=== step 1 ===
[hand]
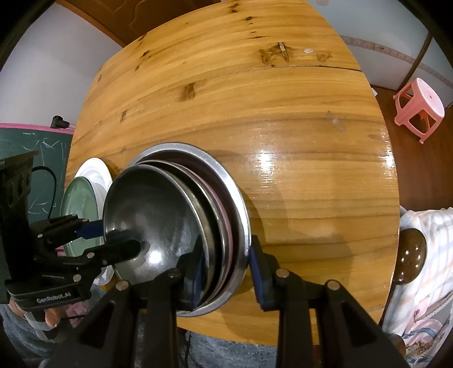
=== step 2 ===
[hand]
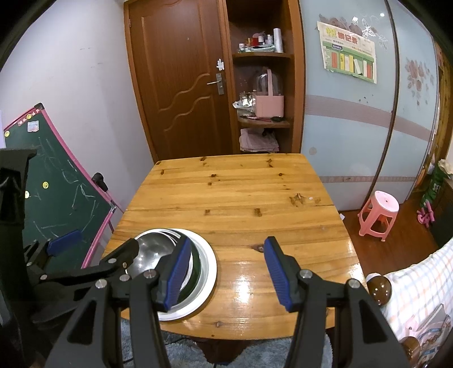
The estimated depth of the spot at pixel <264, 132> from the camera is 1.329 meters.
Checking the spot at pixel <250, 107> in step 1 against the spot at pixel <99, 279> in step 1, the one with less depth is the spot at pixel <250, 107> in step 1.
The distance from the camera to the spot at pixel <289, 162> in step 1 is 0.152 meters.
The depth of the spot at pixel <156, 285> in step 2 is 0.076 meters.
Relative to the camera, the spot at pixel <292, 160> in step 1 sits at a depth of 0.152 meters.
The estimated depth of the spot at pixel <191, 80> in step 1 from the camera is 0.200 meters.
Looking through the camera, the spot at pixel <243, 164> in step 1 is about 0.166 meters away.
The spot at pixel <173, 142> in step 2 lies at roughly 1.613 meters from the camera.
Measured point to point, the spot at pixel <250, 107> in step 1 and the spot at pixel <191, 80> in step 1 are 0.105 meters apart.
